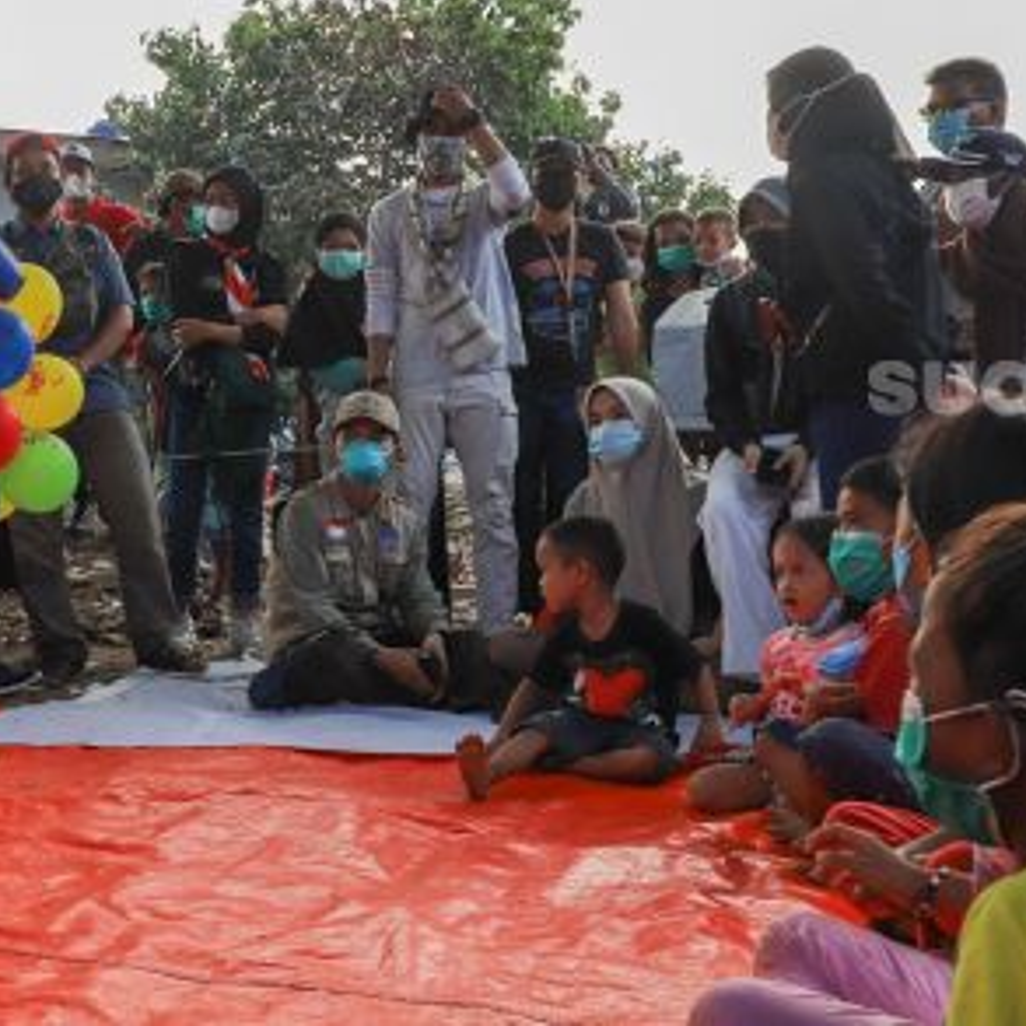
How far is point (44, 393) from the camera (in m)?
5.365
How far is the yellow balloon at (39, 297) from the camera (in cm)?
542.2
